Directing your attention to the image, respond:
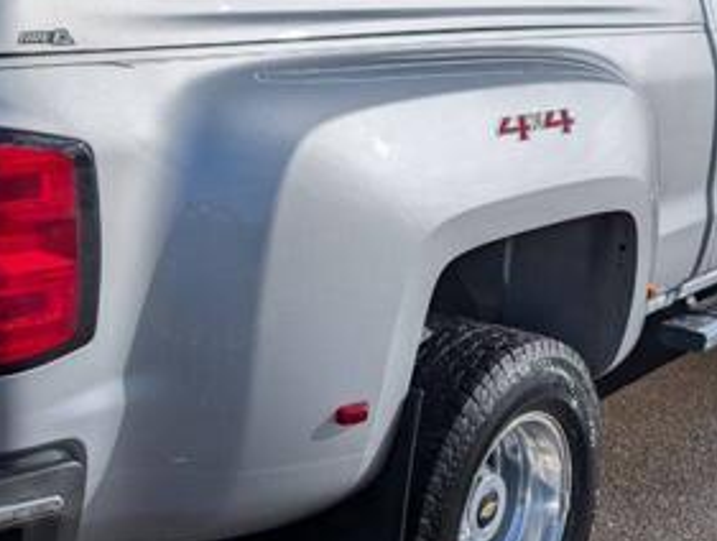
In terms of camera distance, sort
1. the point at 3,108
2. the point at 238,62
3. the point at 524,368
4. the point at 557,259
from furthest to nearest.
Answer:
the point at 557,259 → the point at 524,368 → the point at 238,62 → the point at 3,108

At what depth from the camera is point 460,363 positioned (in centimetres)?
282

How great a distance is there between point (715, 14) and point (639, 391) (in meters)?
1.63

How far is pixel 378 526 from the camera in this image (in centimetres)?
266

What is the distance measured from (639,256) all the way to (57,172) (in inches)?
77.4

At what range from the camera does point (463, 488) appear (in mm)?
2771

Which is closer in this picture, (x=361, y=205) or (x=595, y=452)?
(x=361, y=205)

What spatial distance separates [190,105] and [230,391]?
0.54 meters

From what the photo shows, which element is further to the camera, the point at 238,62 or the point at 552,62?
the point at 552,62

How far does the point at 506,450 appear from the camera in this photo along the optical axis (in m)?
3.14

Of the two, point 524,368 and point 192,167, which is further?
point 524,368

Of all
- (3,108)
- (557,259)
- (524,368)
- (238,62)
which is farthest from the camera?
(557,259)

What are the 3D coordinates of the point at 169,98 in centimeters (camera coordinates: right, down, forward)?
(-34, -31, 222)

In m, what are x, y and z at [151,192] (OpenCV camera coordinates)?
(-0.37, -0.14, 2.16)

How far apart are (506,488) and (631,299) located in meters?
0.74

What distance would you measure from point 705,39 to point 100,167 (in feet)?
8.28

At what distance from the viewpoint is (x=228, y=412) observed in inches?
92.0

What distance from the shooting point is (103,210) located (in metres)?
2.09

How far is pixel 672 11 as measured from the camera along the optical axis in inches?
154

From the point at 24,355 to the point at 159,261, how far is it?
0.29 m

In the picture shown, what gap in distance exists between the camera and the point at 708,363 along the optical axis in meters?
5.46

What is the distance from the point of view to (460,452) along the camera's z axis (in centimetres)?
274

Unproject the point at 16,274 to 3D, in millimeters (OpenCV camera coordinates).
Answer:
(-577, 7, 2039)
